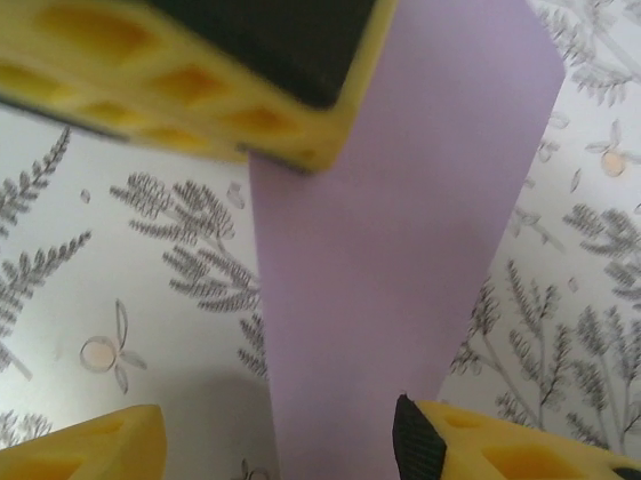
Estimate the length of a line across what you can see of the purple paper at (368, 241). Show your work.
Physical span ≈ 7.4 cm
Endpoints: (254, 197), (479, 284)
Apparent span = √((479 - 254)² + (284 - 197)²) = 241 px
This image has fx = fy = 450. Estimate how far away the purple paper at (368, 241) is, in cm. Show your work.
Distance = focal length × physical span / apparent span = 450 × 7.4 / 241 = 13.8 cm
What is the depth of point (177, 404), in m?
0.113
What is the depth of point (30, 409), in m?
0.106
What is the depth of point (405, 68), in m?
0.141
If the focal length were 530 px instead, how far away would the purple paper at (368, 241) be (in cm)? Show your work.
Distance = focal length × physical span / apparent span = 530 × 7.4 / 241 = 16.3 cm
